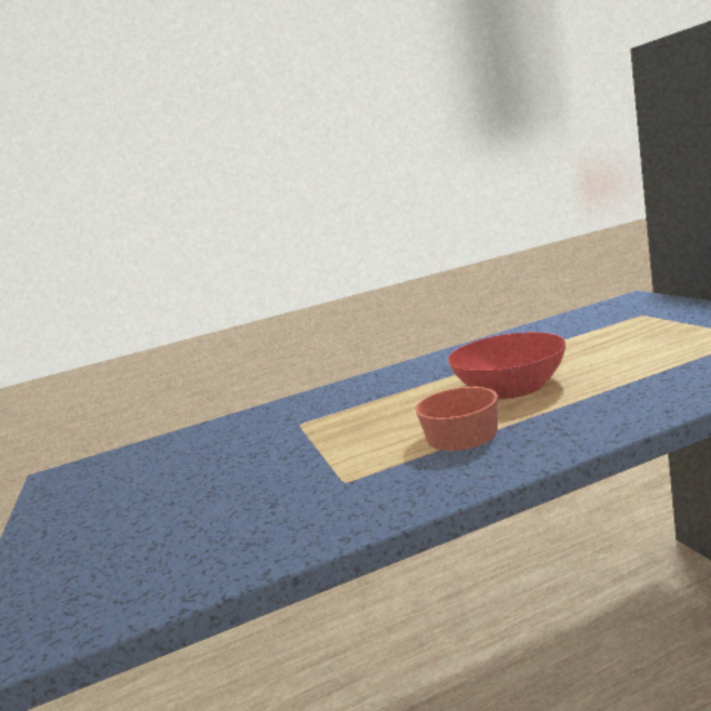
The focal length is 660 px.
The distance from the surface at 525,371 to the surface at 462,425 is 145 mm.
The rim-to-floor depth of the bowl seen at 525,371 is 50 mm.
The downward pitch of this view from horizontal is 15°.
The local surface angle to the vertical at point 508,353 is 34°.
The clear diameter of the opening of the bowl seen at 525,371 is 165 mm.
